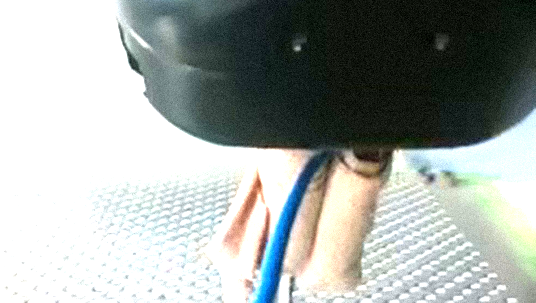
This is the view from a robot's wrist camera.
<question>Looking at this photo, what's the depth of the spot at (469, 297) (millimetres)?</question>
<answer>479 millimetres or so.</answer>
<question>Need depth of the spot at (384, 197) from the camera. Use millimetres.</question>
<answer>About 685 millimetres.</answer>
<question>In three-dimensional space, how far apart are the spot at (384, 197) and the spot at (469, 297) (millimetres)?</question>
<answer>Looks like 216 millimetres.</answer>
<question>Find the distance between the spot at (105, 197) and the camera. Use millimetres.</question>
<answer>Somewhere near 648 millimetres.</answer>
